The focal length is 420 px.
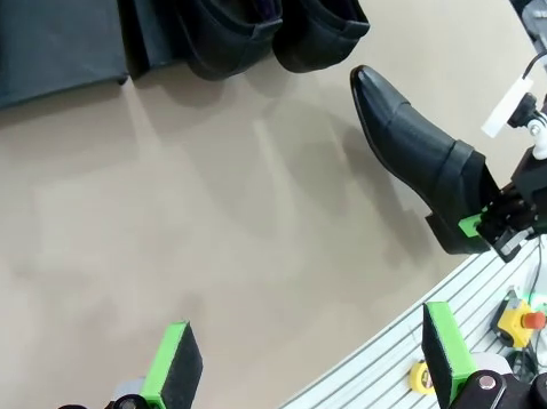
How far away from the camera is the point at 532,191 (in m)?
0.32

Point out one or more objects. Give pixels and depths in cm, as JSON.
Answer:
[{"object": "black stand", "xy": [73, 26], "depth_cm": 32.2}, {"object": "held shoe", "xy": [410, 142], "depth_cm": 44.4}]

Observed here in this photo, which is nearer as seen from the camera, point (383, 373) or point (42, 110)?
point (42, 110)

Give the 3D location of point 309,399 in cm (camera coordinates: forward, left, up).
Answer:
(57.6, -5.0, -29.2)

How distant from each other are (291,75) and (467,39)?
415 mm

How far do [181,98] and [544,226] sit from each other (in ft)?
1.27

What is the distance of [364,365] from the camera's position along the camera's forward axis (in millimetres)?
624

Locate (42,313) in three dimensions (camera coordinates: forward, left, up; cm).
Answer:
(33.8, 21.6, -10.0)

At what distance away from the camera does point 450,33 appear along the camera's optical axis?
65.9cm

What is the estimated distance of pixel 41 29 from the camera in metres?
0.31

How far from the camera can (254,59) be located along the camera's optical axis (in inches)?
13.86

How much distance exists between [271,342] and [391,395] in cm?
33.9

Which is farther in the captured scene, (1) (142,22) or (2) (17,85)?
(1) (142,22)

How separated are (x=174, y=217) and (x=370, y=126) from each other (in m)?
0.24

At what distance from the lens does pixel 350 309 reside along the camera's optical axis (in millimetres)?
472

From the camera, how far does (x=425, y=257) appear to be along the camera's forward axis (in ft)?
1.75

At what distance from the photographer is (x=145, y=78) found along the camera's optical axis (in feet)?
1.38

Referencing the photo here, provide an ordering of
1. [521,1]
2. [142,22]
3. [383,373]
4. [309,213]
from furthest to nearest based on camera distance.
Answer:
[521,1]
[383,373]
[309,213]
[142,22]
